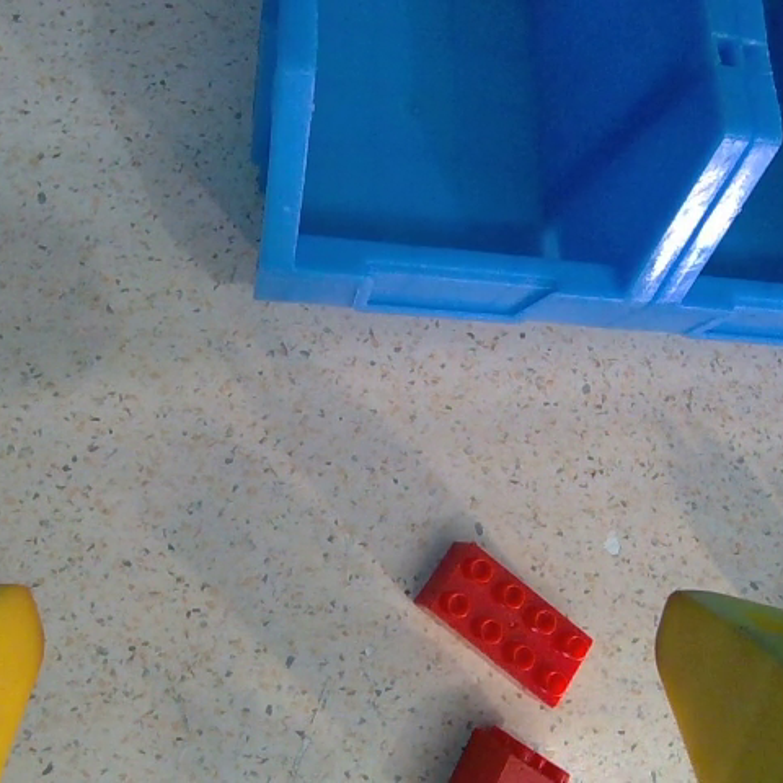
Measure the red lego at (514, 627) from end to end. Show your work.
Real size ≈ 6.6 cm
Endpoints: (437, 567), (575, 674)
Size in the image = √((575 − 437)² + (674 − 567)²) = 175 px
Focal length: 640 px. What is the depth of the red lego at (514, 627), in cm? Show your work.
Distance from the camera = focal length × real size ÷ size in the image = 640 × 6.6 ÷ 175 = 24.1 cm
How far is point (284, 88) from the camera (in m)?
0.179
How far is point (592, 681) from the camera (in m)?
0.266
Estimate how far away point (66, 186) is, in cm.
27.1
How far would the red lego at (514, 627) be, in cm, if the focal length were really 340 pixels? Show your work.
Distance from the camera = focal length × real size ÷ size in the image = 340 × 6.6 ÷ 175 = 12.8 cm
